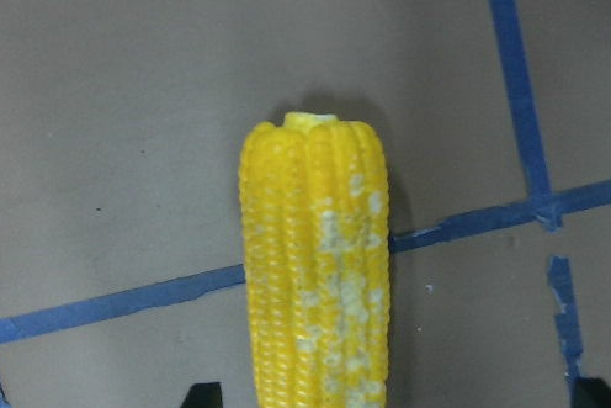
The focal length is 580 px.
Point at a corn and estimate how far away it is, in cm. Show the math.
Location: (313, 190)
Edge pixels: (248, 298), (388, 296)
Apparent size = sqrt((388 - 248)^2 + (298 - 296)^2) = 140 px
Physical size ≈ 5.0 cm
Depth = focal length * physical size / apparent size = 580 * 5.0 / 140 = 20.7 cm
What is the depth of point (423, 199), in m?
0.23
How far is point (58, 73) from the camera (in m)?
0.21
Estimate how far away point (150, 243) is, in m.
0.23
